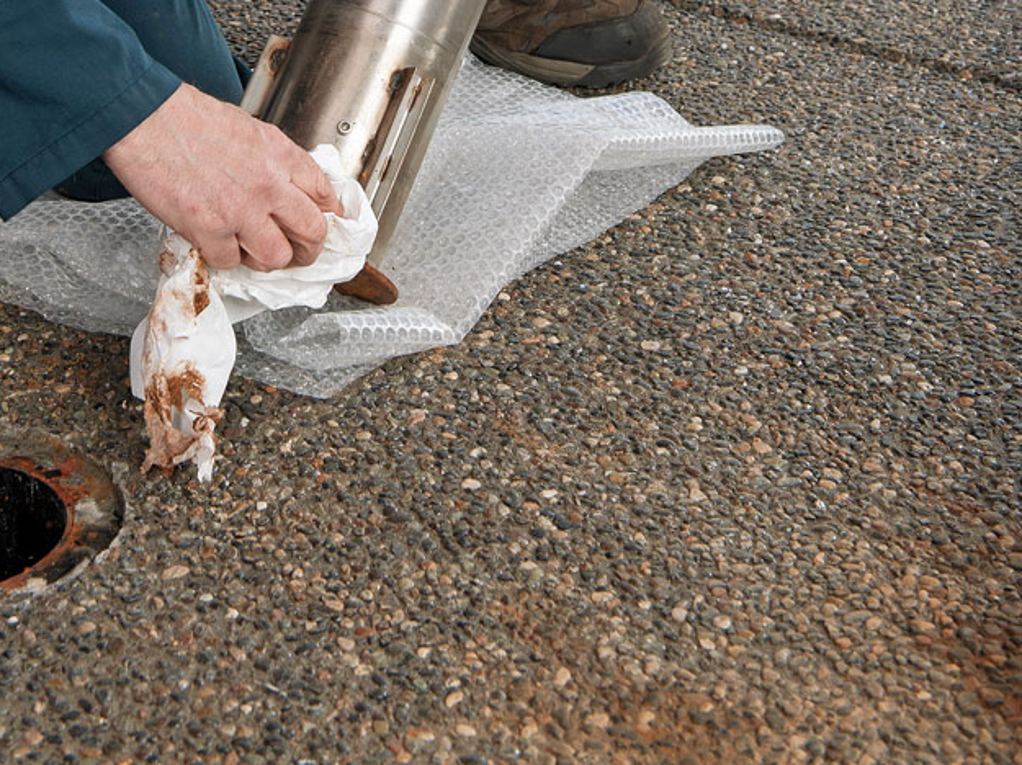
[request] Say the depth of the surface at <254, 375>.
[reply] 109.2 cm.
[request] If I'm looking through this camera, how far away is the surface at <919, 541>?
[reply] 100.0 cm.
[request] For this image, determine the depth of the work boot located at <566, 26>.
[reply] 139.8 cm.
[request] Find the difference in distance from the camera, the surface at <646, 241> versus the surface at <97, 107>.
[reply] 25.1 cm.
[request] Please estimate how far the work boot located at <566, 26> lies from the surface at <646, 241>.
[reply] 22.4 cm.
